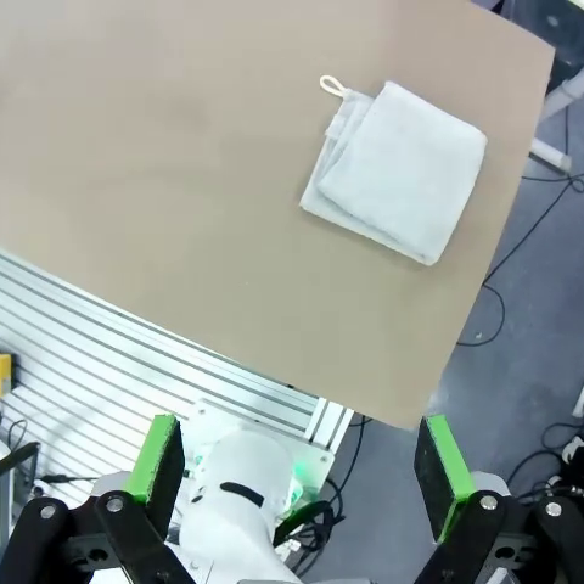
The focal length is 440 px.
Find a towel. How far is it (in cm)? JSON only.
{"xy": [399, 163], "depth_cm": 49.3}
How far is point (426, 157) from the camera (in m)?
0.492
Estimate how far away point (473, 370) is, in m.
1.423
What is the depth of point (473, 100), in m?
0.515
